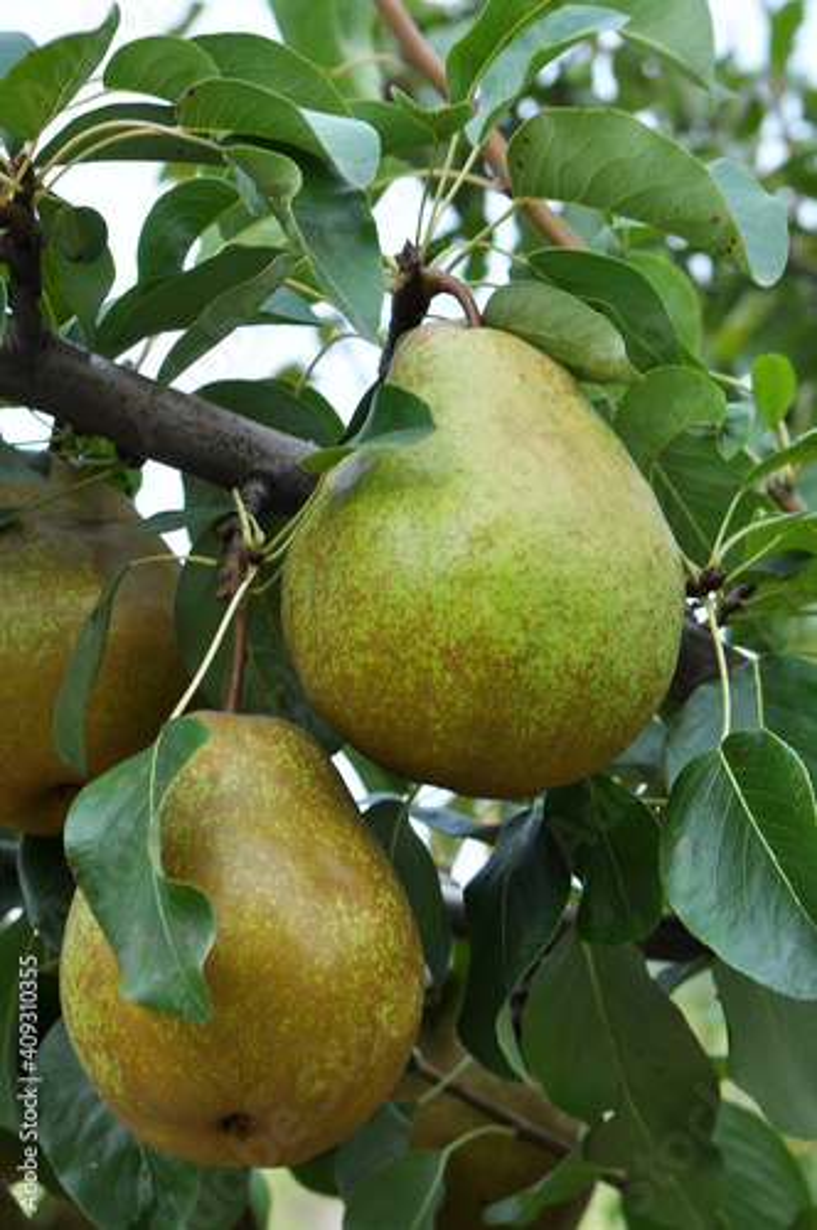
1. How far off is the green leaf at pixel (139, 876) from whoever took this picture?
450 mm
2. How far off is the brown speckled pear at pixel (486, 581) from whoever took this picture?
476 mm
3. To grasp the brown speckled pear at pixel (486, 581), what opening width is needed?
88 mm
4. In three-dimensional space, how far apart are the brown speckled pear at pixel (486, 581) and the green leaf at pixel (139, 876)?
97 mm
